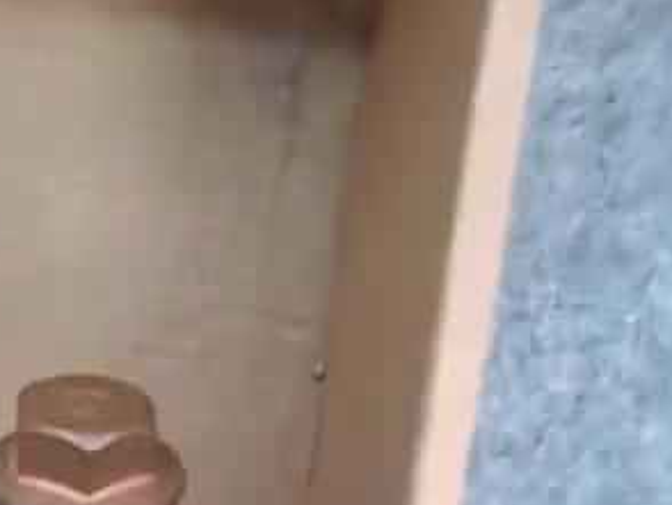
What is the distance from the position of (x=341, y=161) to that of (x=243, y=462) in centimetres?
5.2

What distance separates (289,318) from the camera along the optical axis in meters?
0.169

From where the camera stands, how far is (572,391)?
6.64 inches

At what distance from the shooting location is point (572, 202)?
0.566 feet

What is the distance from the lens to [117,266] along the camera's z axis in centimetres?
16.7

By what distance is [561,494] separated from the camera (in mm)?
166

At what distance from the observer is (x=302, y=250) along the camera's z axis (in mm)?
170

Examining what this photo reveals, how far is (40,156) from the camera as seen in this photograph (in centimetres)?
16.9

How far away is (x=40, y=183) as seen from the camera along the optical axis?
16.8cm

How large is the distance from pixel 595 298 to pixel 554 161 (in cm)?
2.3

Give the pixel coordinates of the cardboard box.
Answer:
[458, 266]

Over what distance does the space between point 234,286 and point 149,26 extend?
0.149 feet

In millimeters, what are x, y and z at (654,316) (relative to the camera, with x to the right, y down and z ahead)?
(50, 10, 171)

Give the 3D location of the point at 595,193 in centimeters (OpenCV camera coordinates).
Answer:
(4.1, -0.9, 17.3)
